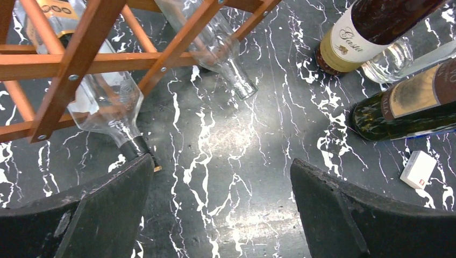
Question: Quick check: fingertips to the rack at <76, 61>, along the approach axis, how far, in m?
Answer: About 0.080 m, forward only.

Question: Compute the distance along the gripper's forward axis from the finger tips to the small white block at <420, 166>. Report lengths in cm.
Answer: About 10.8 cm.

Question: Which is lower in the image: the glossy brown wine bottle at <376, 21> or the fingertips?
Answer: In the image, the fingertips appear lower than the glossy brown wine bottle at <376, 21>.

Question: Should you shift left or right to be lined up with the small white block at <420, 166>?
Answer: Right!

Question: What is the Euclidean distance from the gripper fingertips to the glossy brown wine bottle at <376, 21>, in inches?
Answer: I'd put it at 10.4 in.

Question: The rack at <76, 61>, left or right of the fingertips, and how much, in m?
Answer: About 0.116 m left.

